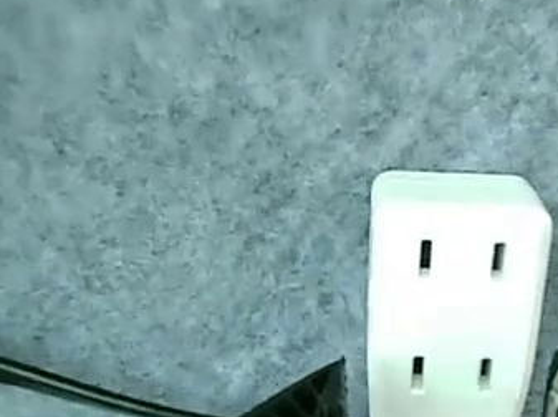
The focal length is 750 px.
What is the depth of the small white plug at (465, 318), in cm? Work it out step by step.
Real size ≈ 3.0 cm
Endpoints: (369, 315), (539, 321)
Size in the image = sqrt((539 - 369)^2 + (321 - 315)^2) = 170 px
Depth = focal length * real size / size in the image = 750 * 3.0 / 170 = 13.2 cm
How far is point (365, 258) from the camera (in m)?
0.147
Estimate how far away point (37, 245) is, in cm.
14.7
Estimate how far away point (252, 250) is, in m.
0.146
